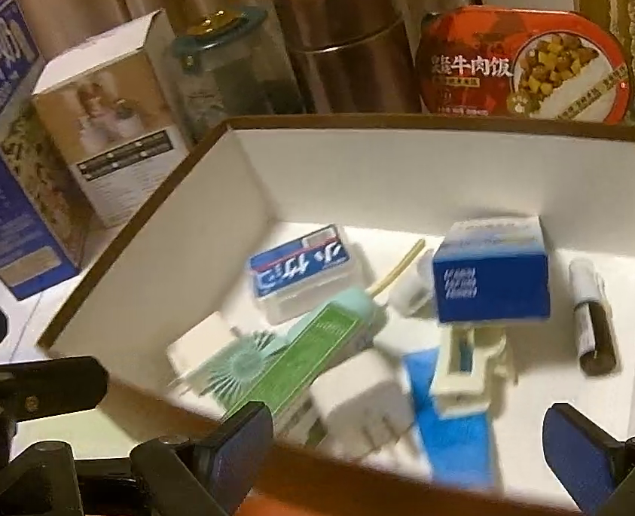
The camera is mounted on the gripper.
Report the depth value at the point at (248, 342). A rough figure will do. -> Roughly 39 centimetres from the viewpoint.
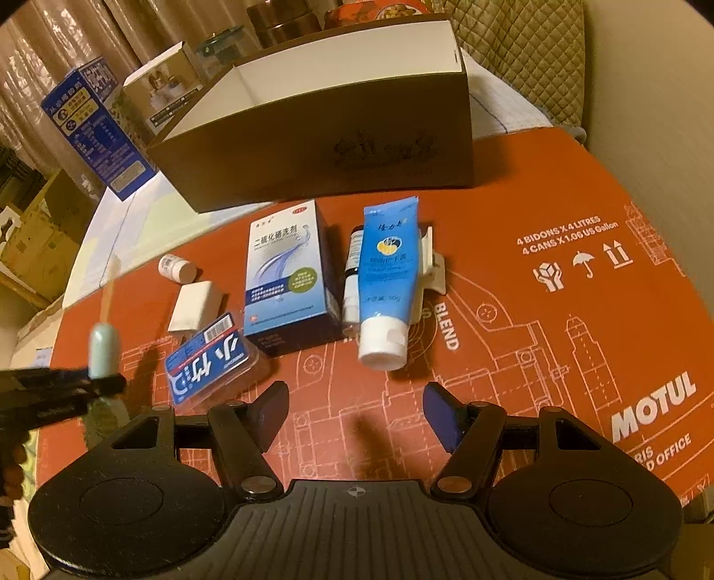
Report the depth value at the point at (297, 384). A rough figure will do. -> Roughly 24 centimetres from the viewpoint.
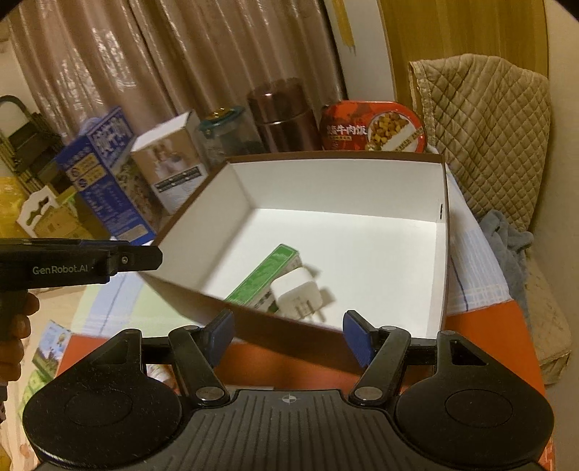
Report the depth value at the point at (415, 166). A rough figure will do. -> Roughly 31 centimetres from the viewpoint.
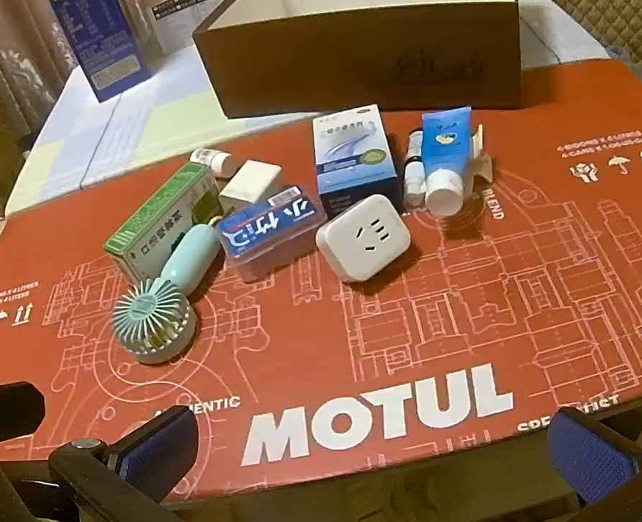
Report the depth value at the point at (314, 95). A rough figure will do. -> Roughly 57 centimetres from the viewpoint.
